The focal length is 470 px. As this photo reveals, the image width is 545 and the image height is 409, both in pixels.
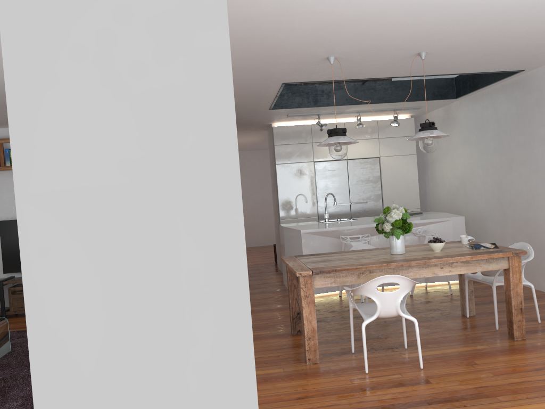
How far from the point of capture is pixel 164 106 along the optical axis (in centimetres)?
170

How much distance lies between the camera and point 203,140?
1.72 metres

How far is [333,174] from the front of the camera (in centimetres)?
784

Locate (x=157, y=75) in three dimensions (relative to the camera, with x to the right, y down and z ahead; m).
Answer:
(-0.41, -0.46, 1.70)

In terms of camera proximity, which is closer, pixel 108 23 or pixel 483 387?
pixel 108 23

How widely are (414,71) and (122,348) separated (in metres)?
4.25

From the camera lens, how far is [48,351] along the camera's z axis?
1.67 metres

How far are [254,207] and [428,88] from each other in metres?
6.45

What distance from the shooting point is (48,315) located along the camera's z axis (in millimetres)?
1669

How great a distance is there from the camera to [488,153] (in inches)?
247

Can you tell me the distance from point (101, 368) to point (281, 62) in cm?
317

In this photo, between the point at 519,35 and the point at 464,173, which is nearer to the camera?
the point at 519,35

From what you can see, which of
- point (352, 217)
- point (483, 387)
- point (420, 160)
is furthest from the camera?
point (420, 160)

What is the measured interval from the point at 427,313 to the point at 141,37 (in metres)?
4.16

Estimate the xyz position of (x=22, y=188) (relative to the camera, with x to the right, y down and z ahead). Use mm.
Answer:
(-877, -57, 1654)

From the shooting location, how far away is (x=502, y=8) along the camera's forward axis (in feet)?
10.7

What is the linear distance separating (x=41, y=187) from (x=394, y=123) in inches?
245

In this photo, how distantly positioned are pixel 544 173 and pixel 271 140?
13.7 feet

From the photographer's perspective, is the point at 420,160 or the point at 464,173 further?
the point at 420,160

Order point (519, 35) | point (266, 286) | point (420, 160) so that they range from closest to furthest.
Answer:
point (519, 35) → point (266, 286) → point (420, 160)

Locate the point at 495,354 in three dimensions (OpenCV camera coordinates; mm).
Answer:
(1702, 1145, 3606)

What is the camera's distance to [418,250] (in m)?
4.30

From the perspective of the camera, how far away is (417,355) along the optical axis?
3.71 metres
